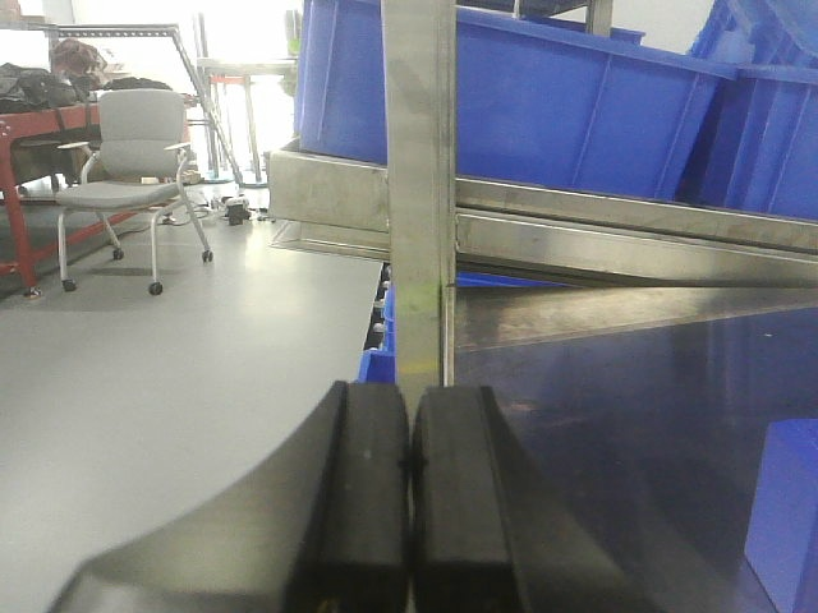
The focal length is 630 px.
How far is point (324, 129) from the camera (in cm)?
66.6
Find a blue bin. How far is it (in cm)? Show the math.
Pixel: (759, 169)
Edge pixels: (756, 211), (773, 66)
Apparent size = sqrt((773 - 756)^2 + (211 - 66)^2) = 146 px
Physical size: about 14.6 cm
Depth = focal length * physical size / apparent size = 630 * 14.6 / 146 = 63.0 cm
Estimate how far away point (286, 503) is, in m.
0.077
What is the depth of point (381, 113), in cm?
65.5
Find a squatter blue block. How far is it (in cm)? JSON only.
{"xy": [782, 539], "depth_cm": 25.5}
